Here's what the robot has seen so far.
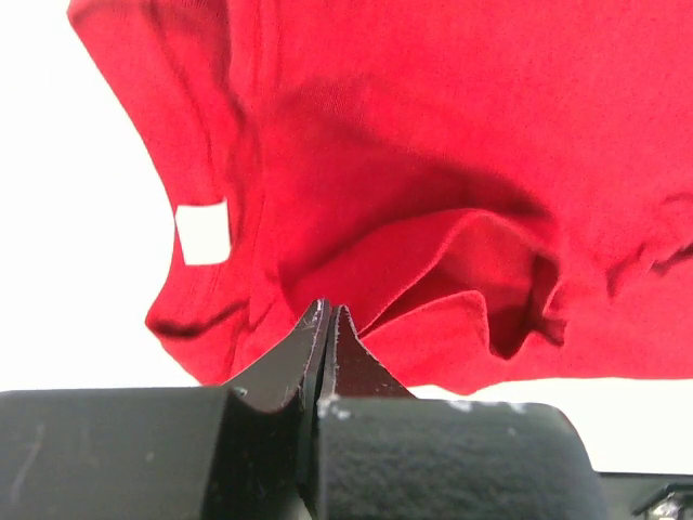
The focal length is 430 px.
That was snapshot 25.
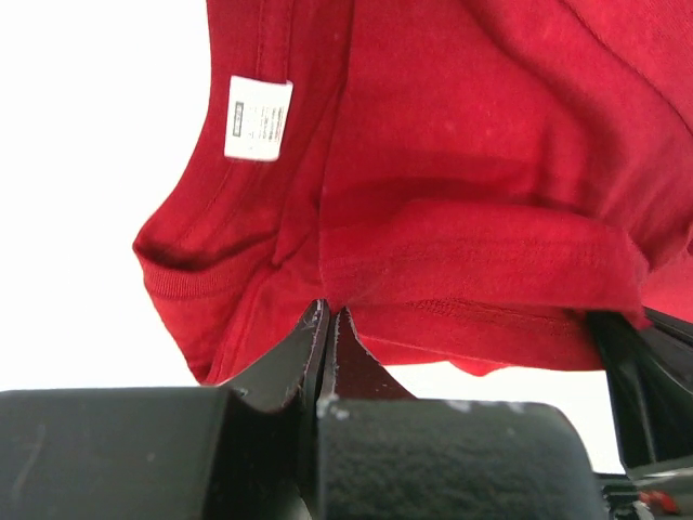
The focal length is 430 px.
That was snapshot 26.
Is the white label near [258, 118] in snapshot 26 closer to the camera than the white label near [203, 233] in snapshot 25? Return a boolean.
true

